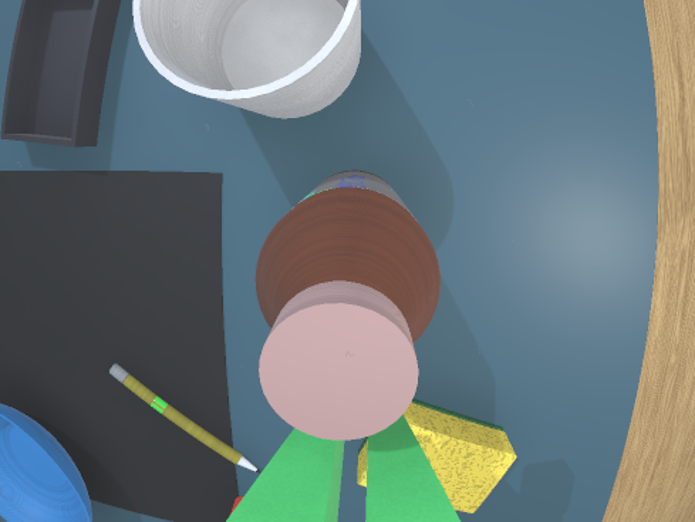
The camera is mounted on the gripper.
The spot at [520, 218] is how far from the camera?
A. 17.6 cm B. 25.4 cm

B

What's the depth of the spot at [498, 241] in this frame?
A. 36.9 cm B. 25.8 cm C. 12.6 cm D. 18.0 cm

B

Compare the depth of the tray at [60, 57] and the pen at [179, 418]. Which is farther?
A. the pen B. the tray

A

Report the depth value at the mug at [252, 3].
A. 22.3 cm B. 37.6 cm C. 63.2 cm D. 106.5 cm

A

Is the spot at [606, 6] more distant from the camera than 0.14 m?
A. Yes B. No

A

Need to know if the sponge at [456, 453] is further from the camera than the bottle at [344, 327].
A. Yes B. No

A

